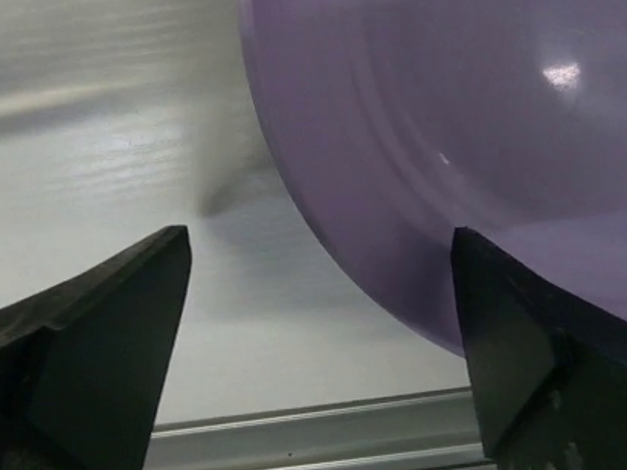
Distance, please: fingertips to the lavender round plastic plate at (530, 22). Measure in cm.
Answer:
7.2 cm
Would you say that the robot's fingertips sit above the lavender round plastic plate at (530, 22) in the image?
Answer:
no
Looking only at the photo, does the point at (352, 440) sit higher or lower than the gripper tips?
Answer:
lower
